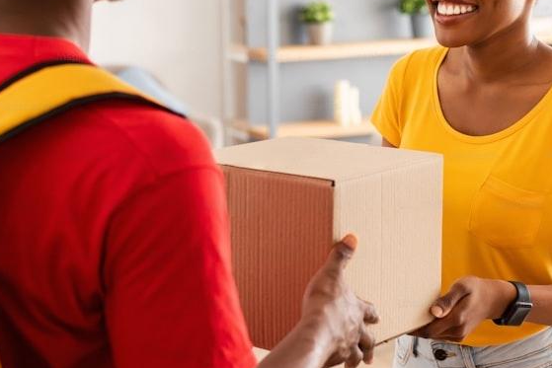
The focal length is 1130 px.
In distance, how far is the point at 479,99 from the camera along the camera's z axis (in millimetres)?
1579

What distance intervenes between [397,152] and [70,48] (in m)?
0.50

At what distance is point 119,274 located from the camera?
81 cm

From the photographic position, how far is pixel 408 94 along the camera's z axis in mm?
1698

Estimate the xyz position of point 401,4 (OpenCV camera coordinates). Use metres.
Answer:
(0.59, -0.85, 5.34)

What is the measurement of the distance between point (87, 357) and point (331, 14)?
172 inches

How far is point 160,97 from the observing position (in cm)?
453

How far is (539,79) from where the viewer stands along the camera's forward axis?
60.3 inches

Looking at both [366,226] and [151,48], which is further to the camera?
[151,48]

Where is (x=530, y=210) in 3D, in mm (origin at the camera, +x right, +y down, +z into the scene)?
(327, 34, 1477)

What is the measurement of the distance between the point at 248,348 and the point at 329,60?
4576 millimetres

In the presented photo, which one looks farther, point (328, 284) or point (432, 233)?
point (432, 233)

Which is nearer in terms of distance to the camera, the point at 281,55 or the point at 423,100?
the point at 423,100

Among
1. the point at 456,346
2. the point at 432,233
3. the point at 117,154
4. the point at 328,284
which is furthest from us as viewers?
the point at 456,346

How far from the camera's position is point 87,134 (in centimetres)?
81

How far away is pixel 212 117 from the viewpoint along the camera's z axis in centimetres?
535

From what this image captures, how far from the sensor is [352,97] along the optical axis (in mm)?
5168

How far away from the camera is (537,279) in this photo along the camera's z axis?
150cm

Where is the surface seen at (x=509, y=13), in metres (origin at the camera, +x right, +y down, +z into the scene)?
(0.31, -0.23, 1.53)

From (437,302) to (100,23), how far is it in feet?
12.9

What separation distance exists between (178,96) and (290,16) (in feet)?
2.12

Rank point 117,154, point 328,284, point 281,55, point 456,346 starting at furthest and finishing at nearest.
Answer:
point 281,55, point 456,346, point 328,284, point 117,154

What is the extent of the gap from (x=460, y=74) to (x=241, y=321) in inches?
33.9
